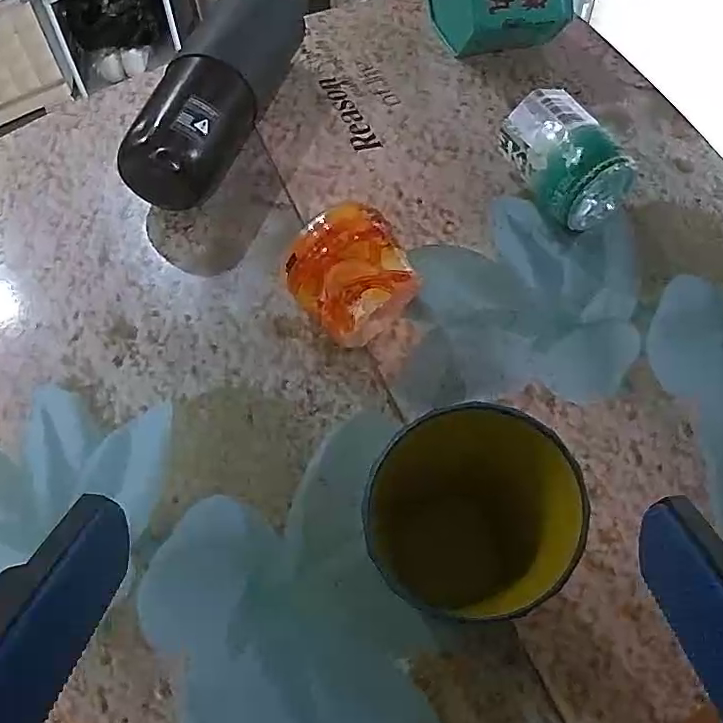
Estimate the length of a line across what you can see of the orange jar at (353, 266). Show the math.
Actual size ≈ 6.2 cm
Endpoints: (307, 315), (391, 228)
Size in the image = √((391 - 307)² + (315 - 228)²) = 121 px
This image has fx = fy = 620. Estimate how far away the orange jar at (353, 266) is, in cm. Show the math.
Depth = focal length · actual size / size in the image = 620 · 6.2 / 121 = 31.8 cm
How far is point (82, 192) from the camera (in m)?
0.40
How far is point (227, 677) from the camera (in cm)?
26.0
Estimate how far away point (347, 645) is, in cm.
27.0
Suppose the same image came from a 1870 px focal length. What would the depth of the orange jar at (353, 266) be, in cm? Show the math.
Depth = focal length · actual size / size in the image = 1870 · 6.2 / 121 = 95.8 cm
